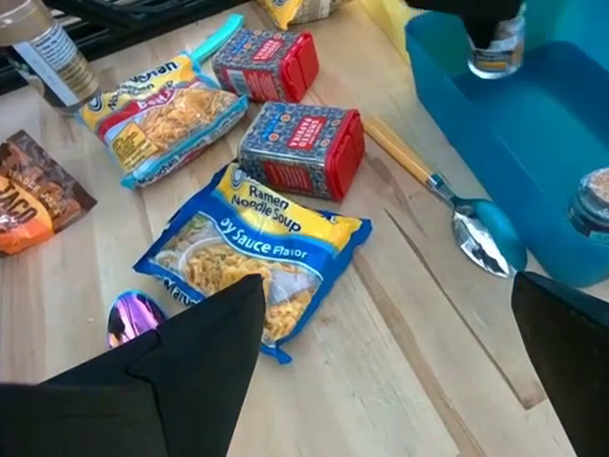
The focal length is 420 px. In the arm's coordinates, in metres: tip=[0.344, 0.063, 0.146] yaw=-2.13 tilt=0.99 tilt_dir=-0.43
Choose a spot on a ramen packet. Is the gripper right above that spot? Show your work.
Ramen packet: at (240, 232)
Going straight down, the gripper lands at: (434, 418)
Offset right in the image ≈ -0.120 m
Offset up in the image ≈ 0.116 m
Image right, in the arm's axes = (cos(yaw), sin(yaw)) = (cos(-2.13), sin(-2.13)) = (-0.531, -0.848)
Image up, in the arm's axes = (-sin(yaw), cos(yaw)) = (0.848, -0.531)
Move = offset right × image right + offset up × image up = -0.120 × (-0.531, -0.848) + 0.116 × (0.848, -0.531) = (0.162, 0.040) m
New position = tip + move = (0.344, 0.063) + (0.162, 0.040) = (0.506, 0.103) m
Distance to move = √(0.162² + 0.040²) = 0.167 m
Lined up (within 0.02 m)? 0.167 ≥ 0.02, so no
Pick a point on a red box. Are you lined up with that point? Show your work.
Red box: at (265, 61)
Going straight down, the gripper lands at: (434, 418)
Offset right in the image ≈ -0.123 m
Offset up in the image ≈ 0.300 m
Image right, in the arm's axes = (cos(yaw), sin(yaw)) = (cos(-2.13), sin(-2.13)) = (-0.531, -0.848)
Image up, in the arm's axes = (-sin(yaw), cos(yaw)) = (0.848, -0.531)
Move = offset right × image right + offset up × image up = -0.123 × (-0.531, -0.848) + 0.300 × (0.848, -0.531) = (0.320, -0.055) m
New position = tip + move = (0.344, 0.063) + (0.320, -0.055) = (0.664, 0.008) m
Distance to move = √(0.320² + (-0.055)²) = 0.325 m
Lined up (within 0.02 m)? 0.325 ≥ 0.02, so no
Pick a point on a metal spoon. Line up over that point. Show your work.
Metal spoon: at (485, 234)
Going straight down, the gripper lands at: (434, 418)
Offset right in the image ≈ 0.046 m
Offset up in the image ≈ 0.116 m
Image right, in the arm's axes = (cos(yaw), sin(yaw)) = (cos(-2.13), sin(-2.13)) = (-0.531, -0.848)
Image up, in the arm's axes = (-sin(yaw), cos(yaw)) = (0.848, -0.531)
Move = offset right × image right + offset up × image up = 0.046 × (-0.531, -0.848) + 0.116 × (0.848, -0.531) = (0.074, -0.101) m
New position = tip + move = (0.344, 0.063) + (0.074, -0.101) = (0.418, -0.038) m
Distance to move = √(0.074² + (-0.101)²) = 0.125 m
Lined up to begin with (within 0.02 m)? 0.125 ≥ 0.02, so no
